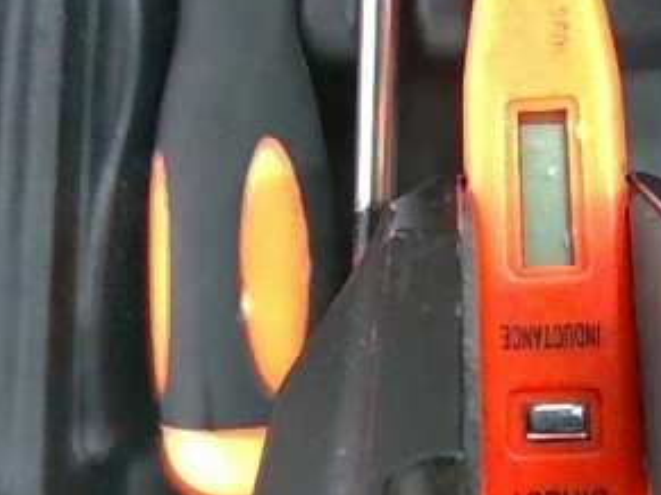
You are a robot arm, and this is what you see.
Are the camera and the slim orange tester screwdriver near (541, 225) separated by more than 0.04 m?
yes
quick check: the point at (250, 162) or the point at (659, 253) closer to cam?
the point at (659, 253)
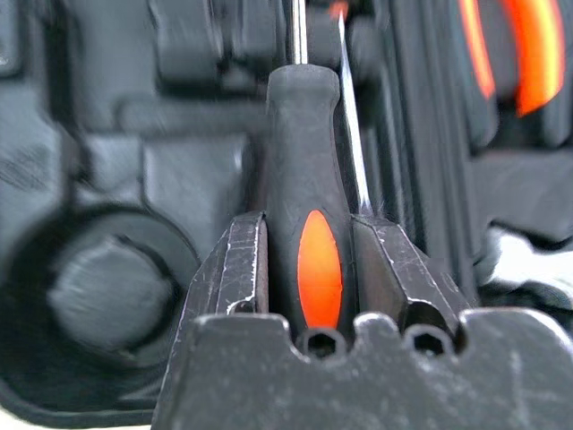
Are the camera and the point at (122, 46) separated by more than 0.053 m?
yes
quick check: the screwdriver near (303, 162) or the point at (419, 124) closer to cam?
the screwdriver near (303, 162)
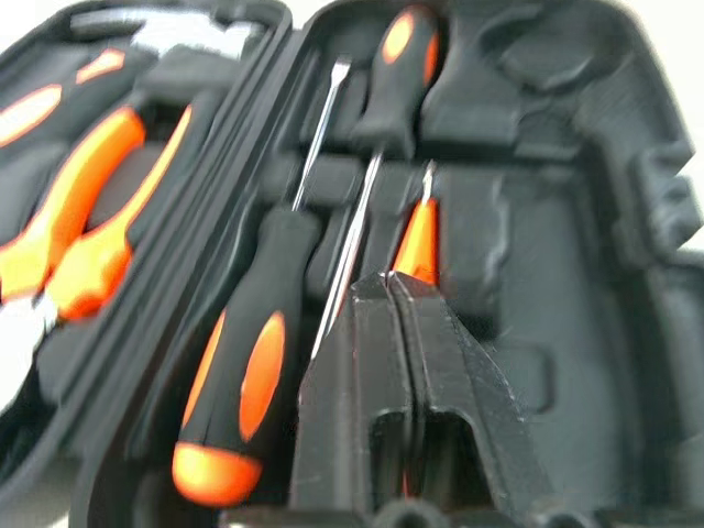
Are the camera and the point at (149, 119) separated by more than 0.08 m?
yes
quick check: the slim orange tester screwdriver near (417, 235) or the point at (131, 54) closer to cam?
the slim orange tester screwdriver near (417, 235)
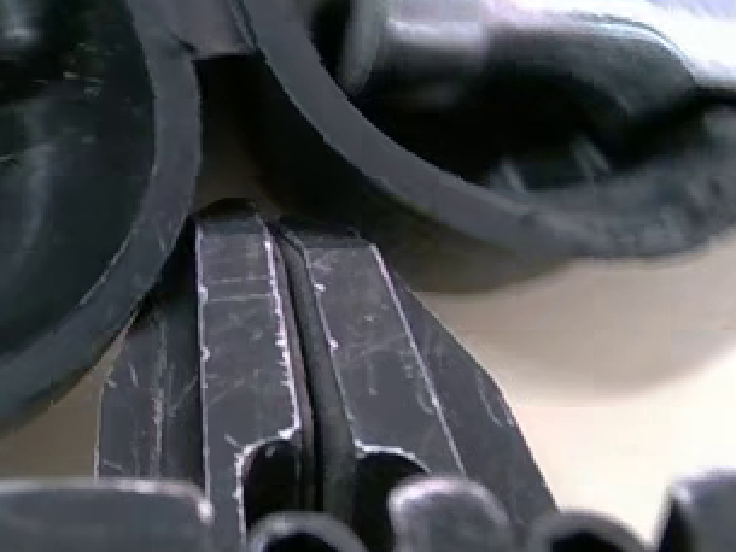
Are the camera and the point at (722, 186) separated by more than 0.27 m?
no
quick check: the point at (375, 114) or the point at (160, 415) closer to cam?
the point at (160, 415)
